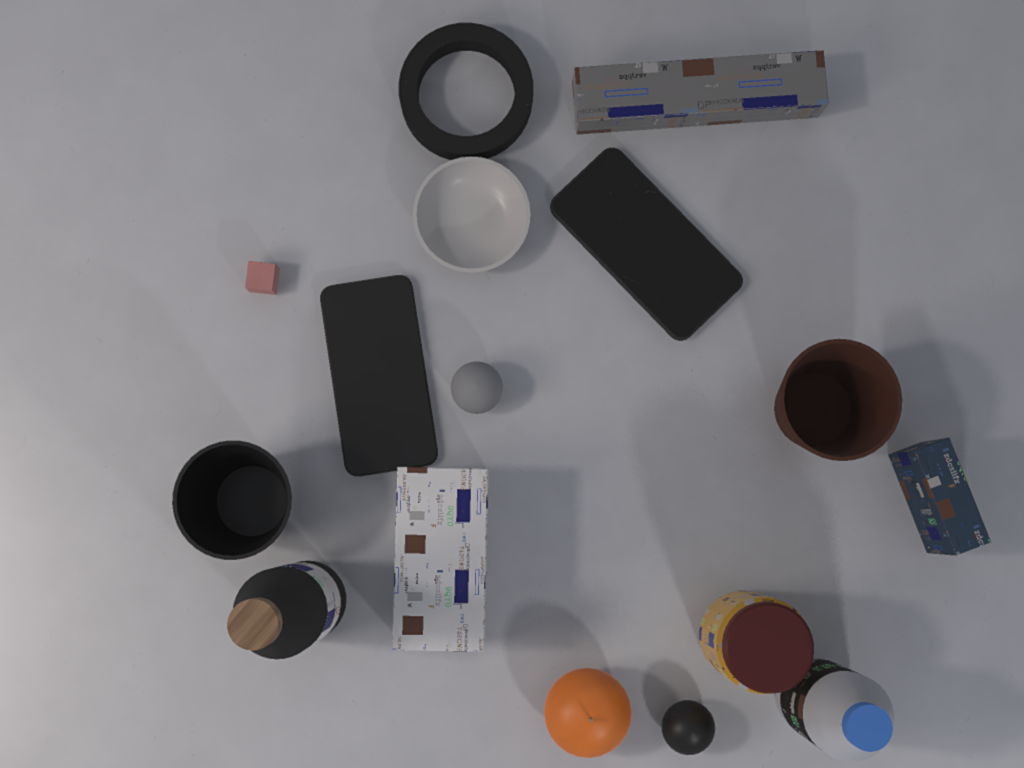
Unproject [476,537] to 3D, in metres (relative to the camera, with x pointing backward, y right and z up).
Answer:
(-0.960, -0.025, -0.109)

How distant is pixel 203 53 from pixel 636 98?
1.129ft

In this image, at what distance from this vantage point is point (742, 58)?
1.036 metres

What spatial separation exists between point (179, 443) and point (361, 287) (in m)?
0.184

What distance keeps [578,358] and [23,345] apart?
0.430 metres

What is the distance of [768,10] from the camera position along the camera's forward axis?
1078mm

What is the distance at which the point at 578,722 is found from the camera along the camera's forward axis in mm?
966

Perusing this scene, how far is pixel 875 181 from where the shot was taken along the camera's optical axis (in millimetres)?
1066

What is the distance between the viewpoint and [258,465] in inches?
40.53

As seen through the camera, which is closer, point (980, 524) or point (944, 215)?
point (980, 524)

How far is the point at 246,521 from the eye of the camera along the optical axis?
1031 mm

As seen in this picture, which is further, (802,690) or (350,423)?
(350,423)

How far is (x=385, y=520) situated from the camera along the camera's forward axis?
40.80 inches

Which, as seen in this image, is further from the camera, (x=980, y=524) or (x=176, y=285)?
(x=176, y=285)

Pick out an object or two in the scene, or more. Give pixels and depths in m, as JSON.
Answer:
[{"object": "ball", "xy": [688, 727], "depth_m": 0.985}, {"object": "bottle", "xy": [839, 711], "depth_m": 0.897}]

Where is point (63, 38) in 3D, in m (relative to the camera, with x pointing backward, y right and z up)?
(-1.070, -0.355, 0.273)

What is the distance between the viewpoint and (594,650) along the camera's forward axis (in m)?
1.029

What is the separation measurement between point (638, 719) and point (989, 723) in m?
0.267
